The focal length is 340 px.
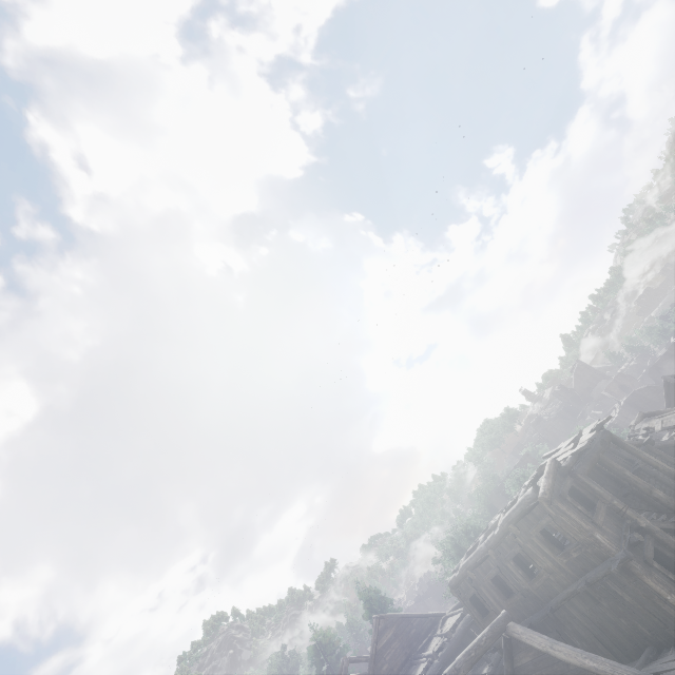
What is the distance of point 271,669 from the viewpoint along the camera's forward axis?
7825 cm

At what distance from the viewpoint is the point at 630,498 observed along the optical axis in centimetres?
1628

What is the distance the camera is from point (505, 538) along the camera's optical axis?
14656mm

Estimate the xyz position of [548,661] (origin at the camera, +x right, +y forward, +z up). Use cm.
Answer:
(707, 1129, -1085)

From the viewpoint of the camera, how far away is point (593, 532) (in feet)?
39.2

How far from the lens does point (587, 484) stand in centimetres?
1361

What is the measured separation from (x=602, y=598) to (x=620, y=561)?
2069 mm

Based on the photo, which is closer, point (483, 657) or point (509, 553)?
point (509, 553)

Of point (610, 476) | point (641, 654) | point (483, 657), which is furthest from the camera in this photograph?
point (483, 657)

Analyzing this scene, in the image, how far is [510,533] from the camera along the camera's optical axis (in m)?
14.3

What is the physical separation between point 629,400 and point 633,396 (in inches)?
37.3

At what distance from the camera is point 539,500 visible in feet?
42.6

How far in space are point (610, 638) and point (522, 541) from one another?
3676 millimetres

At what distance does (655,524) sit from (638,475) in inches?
246

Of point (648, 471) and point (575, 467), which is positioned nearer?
point (575, 467)

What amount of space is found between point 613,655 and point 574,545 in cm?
399

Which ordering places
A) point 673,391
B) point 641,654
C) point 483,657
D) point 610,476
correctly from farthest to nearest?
1. point 673,391
2. point 483,657
3. point 610,476
4. point 641,654

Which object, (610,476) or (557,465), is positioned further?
(610,476)

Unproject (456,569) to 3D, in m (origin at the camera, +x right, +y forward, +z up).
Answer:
(7.29, 20.75, -14.23)

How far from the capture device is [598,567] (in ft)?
39.1

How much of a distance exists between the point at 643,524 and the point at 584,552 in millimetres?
2441

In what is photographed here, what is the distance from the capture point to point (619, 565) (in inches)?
439

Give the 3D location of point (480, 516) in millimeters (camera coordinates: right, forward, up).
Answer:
(20285, 47906, -25375)
